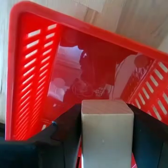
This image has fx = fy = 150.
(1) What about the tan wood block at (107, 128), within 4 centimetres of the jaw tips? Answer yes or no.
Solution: yes
